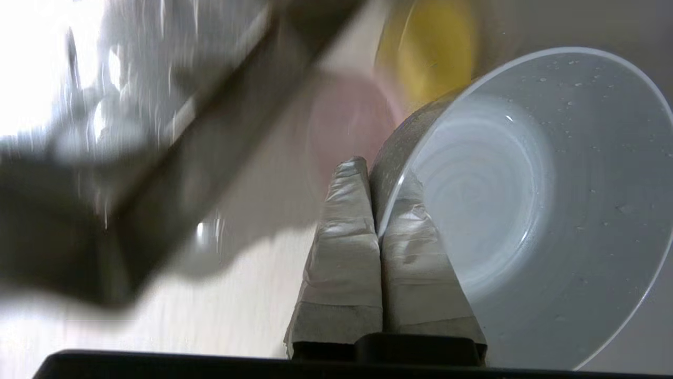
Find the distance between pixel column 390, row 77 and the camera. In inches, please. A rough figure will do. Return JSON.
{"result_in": 16}

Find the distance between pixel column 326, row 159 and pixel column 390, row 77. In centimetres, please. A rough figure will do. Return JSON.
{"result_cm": 13}

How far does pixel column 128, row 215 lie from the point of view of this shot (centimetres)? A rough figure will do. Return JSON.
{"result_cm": 43}

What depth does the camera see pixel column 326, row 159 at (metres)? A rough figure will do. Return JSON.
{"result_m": 0.37}

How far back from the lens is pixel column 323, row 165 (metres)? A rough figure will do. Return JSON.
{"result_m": 0.37}

